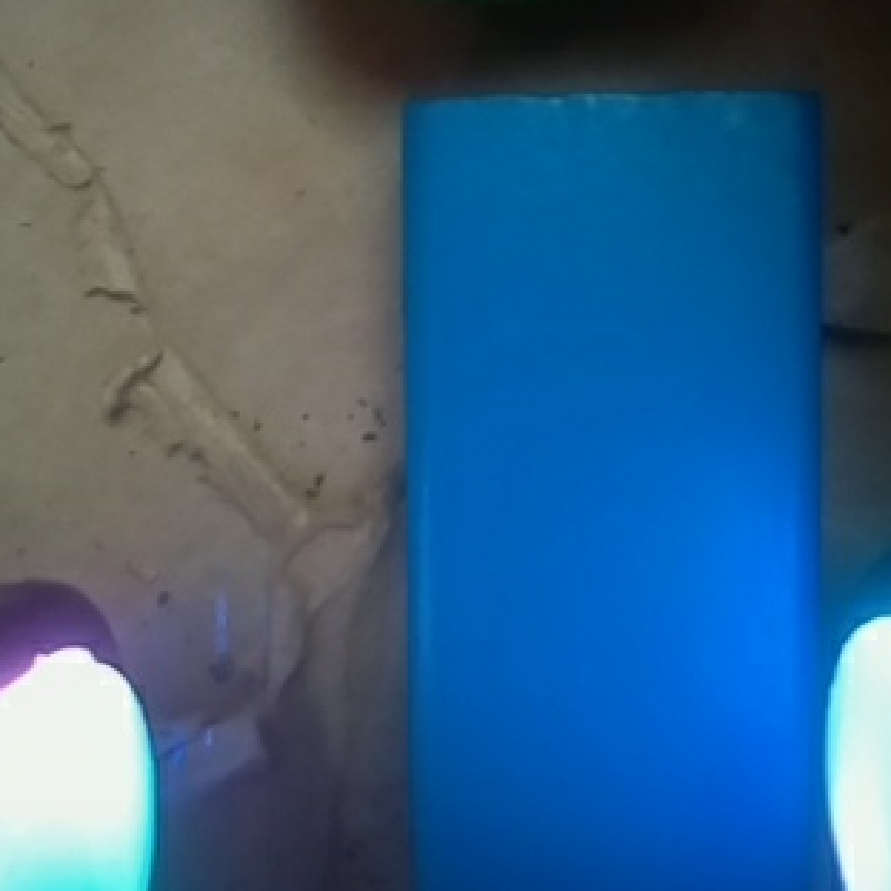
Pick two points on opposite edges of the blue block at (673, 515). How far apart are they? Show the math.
Real size ≈ 3.2 cm
Edges: (409, 515), (818, 515)
Size in the image = 818 - 409 = 409 px
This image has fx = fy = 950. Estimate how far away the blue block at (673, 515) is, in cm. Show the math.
Distance = focal length · real size / size in the image = 950 · 3.2 / 409 = 7.4 cm
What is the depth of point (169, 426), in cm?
9.3
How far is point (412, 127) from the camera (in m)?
0.073
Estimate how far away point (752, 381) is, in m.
0.071
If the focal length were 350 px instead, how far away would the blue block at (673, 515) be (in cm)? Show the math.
Distance = focal length · real size / size in the image = 350 · 3.2 / 409 = 2.7 cm
